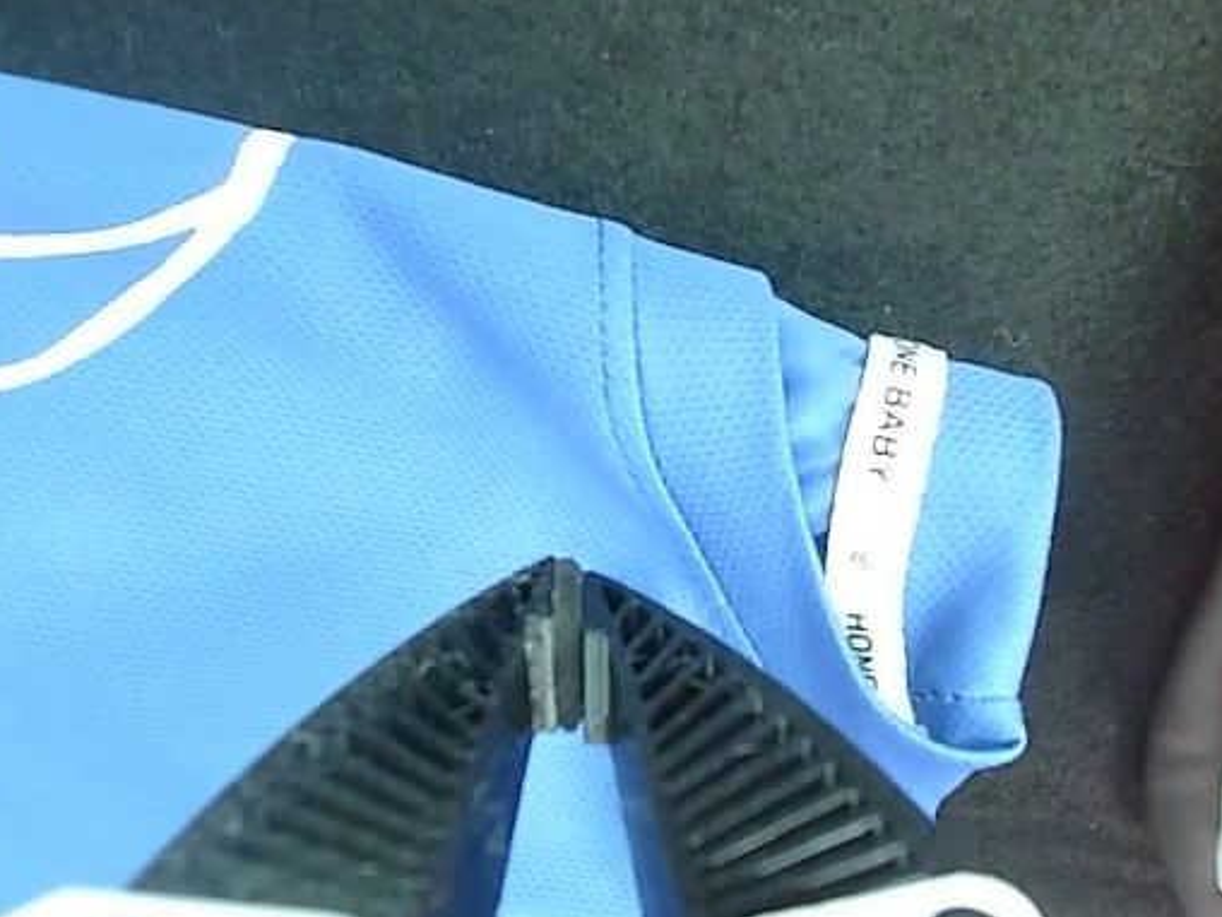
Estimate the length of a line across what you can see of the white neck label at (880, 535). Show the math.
True size ≈ 4.7 cm
Opposite edges: (866, 685), (899, 338)
Size in pixels = √((899 - 866)² + (685 - 338)²) = 349 px
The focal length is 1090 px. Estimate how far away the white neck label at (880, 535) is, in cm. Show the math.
Distance from the camera = focal length · true size / size in pixels = 1090 · 4.7 / 349 = 14.7 cm
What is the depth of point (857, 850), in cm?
8.7
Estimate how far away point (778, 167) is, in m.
0.16
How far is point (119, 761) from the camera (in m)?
0.17
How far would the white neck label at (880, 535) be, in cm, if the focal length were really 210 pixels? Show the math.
Distance from the camera = focal length · true size / size in pixels = 210 · 4.7 / 349 = 2.8 cm
